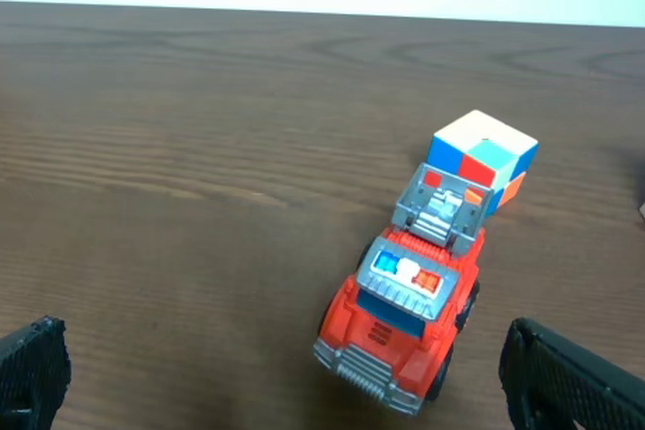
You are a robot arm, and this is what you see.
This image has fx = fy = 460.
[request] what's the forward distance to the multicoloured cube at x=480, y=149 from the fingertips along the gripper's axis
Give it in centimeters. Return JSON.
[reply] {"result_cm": 20.3}
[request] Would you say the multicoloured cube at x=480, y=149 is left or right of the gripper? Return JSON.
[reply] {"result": "right"}
